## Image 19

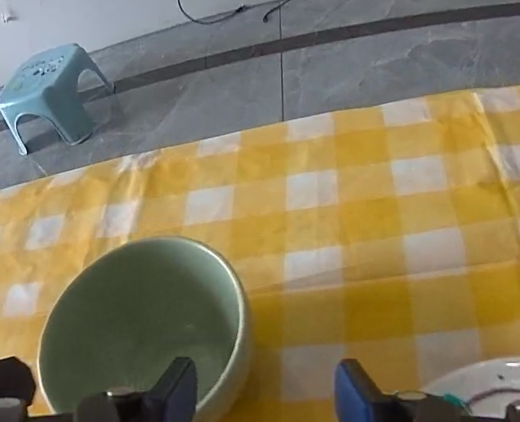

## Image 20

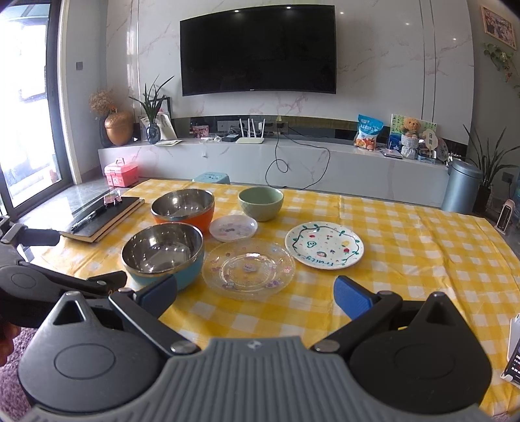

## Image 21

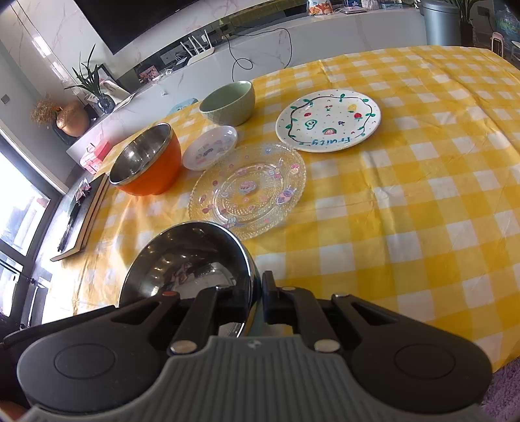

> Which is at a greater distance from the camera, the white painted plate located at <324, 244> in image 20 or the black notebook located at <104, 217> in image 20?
The black notebook.
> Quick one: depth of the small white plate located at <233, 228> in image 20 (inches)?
Looks like 19.3 inches.
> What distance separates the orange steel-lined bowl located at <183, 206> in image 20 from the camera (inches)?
19.0 inches, roughly.
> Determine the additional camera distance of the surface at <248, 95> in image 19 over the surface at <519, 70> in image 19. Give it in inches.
I'd say 6.2 inches.
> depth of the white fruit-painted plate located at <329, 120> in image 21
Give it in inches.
Looks like 11.6 inches.
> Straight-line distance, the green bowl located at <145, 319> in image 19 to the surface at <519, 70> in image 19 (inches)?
roughly 35.8 inches
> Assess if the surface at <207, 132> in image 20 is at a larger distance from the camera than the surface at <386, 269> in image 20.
Yes.
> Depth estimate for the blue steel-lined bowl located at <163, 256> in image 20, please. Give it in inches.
It's about 13.8 inches away.
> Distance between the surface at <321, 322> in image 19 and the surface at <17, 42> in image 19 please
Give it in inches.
~55.3 inches
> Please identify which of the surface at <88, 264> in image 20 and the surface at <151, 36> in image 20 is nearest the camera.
The nearer one is the surface at <88, 264> in image 20.
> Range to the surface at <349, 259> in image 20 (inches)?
That's 15.1 inches.
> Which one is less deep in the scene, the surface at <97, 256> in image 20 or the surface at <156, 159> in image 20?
the surface at <97, 256> in image 20
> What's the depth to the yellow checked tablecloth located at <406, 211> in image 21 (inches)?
Estimated at 7.7 inches.
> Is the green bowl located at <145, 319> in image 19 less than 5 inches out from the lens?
No.
